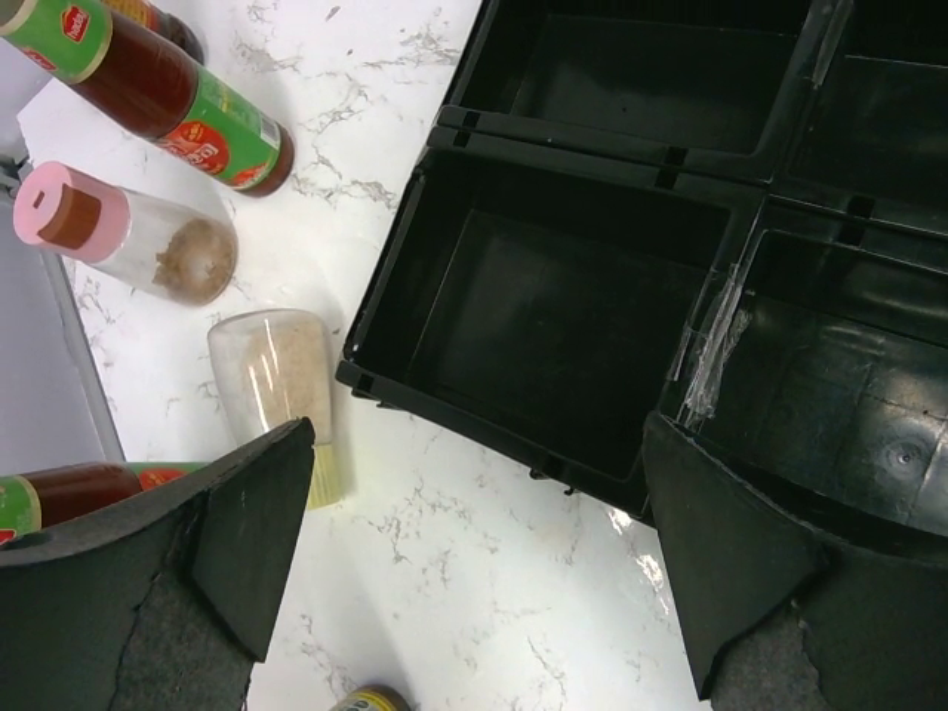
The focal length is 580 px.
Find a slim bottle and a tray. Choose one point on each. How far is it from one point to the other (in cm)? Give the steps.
Slim bottle: at (169, 251), depth: about 35.0 cm
Tray: at (538, 289), depth: about 30.7 cm
Gap across the image: about 22.1 cm
Depth gap = 35.0 - 30.7 = 4.3 cm
Total distance = sqrt(gap across the image^2 + depth gap^2) = sqrt(22.1^2 + 4.3^2) = 22.5 cm
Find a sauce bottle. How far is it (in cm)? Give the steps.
Pixel: (145, 85)
Edge pixels: (118, 123), (175, 46)
Size in the image = sqrt((175 - 118)^2 + (123 - 46)^2) = 96 px
Actual size: about 5.1 cm
Distance = focal length * actual size / size in the image = 580 * 5.1 / 96 = 30.8 cm
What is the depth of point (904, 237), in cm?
18.4
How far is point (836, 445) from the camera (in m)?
0.25
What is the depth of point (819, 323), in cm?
25.7
